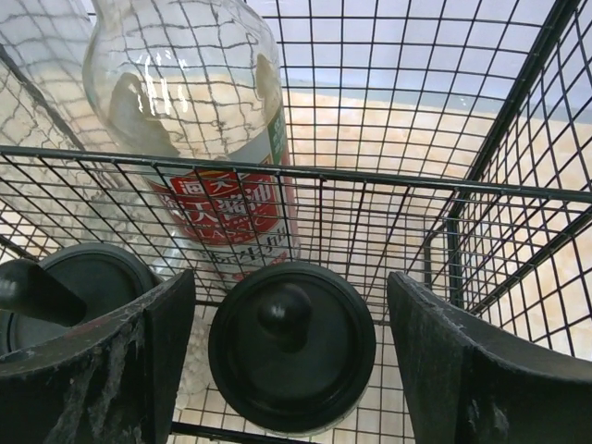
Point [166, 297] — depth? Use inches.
about 4.5 in

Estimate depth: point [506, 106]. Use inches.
about 7.4 in

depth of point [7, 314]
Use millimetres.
about 155 mm

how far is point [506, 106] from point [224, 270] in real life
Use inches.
about 6.3 in

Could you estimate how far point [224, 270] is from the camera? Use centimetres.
about 20.9 cm

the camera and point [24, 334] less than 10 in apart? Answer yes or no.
yes

